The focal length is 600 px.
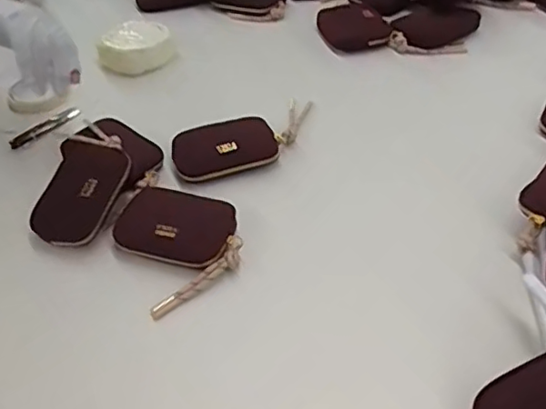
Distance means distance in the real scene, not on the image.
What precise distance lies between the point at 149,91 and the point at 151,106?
0.032 m

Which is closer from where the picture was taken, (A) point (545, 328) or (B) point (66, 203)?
(A) point (545, 328)

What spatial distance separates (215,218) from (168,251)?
0.188ft

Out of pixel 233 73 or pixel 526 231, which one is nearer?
pixel 526 231

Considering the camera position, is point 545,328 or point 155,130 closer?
point 545,328

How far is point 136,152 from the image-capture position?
0.665 m

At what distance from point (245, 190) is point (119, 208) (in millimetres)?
134

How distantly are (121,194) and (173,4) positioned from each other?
0.545 metres

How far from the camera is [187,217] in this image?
58.5 centimetres

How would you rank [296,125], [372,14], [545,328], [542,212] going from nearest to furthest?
[545,328] < [542,212] < [296,125] < [372,14]

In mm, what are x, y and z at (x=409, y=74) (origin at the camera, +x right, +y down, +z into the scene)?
(180, -175, 823)

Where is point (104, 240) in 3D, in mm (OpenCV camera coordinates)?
(-172, 37, 592)

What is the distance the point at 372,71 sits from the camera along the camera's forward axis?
83.3 centimetres

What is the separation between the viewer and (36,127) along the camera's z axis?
0.749m

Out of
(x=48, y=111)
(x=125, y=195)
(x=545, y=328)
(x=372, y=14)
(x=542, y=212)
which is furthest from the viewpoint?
(x=372, y=14)

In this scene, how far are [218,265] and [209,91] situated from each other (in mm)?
335

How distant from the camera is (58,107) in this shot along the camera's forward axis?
82.0 cm

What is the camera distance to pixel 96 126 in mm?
709

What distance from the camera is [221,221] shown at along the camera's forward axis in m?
0.583

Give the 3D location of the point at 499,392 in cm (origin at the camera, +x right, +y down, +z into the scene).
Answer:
(15.9, 13.3, 44.1)

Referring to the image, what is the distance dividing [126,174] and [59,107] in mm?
275

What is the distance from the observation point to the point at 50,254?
57.9cm

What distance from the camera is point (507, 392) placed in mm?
439
